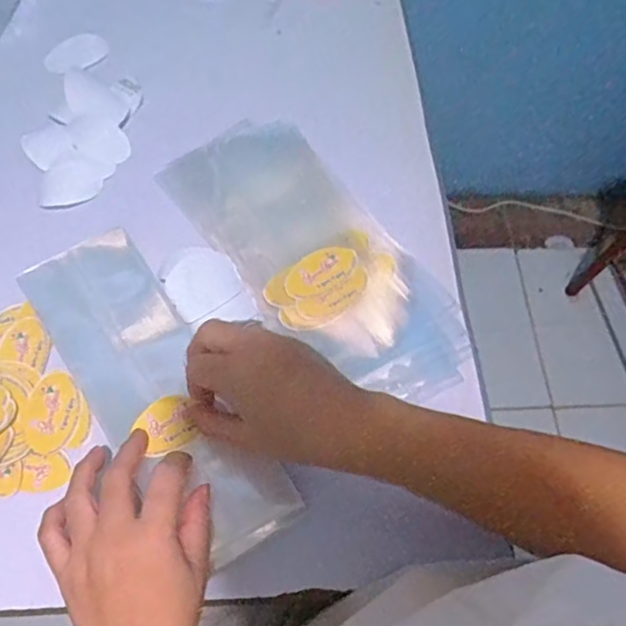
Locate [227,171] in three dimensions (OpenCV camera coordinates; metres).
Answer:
(-0.079, -0.124, 0.540)

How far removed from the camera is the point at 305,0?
655 millimetres

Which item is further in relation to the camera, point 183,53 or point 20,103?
point 183,53

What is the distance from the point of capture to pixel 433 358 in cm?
47.2

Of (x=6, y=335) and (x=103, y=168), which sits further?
(x=103, y=168)

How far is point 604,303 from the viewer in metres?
1.453

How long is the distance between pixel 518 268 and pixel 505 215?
5.18 inches

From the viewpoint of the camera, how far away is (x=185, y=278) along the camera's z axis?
0.473 metres

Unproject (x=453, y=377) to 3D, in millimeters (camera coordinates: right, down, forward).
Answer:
(107, 52, 467)

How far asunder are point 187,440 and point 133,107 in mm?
336

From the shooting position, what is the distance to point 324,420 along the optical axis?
0.339m

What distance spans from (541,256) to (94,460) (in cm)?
133.8

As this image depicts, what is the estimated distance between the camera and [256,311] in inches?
18.14

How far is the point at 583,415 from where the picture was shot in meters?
1.353

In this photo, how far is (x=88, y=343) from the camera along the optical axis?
421 mm

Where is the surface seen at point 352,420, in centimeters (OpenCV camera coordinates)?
(2.2, 6.4, 33.9)

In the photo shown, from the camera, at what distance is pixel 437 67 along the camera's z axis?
1.528 meters

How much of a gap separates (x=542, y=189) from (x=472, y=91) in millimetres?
280

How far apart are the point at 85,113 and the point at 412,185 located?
0.305m

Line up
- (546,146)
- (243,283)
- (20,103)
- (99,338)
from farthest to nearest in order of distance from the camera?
(546,146) > (20,103) > (243,283) > (99,338)

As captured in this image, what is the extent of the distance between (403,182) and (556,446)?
0.294 meters

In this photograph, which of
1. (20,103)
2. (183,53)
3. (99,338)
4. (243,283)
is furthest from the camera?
(183,53)

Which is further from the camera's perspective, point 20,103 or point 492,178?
point 492,178
